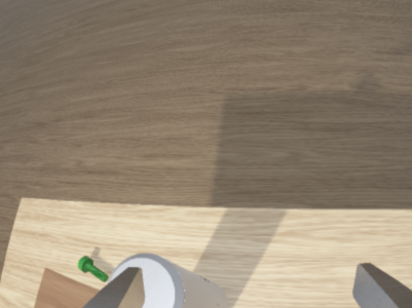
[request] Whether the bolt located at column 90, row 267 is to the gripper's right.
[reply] Nope
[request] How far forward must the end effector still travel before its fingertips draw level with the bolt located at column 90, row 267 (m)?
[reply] ~0.19 m
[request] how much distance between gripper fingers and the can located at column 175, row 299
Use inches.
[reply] ~3 in
